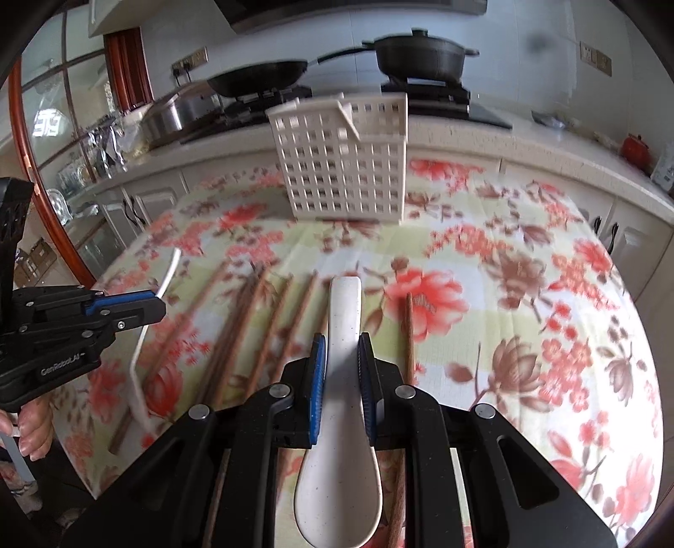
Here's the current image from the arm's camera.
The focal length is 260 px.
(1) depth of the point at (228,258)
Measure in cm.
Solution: 29.6 cm
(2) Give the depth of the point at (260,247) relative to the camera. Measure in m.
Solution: 0.304 m
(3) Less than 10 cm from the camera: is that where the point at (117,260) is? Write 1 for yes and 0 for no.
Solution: 0
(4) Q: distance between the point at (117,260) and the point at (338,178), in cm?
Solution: 42.3 cm
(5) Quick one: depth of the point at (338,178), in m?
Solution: 0.277 m
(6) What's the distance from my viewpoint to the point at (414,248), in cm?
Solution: 27.1 cm
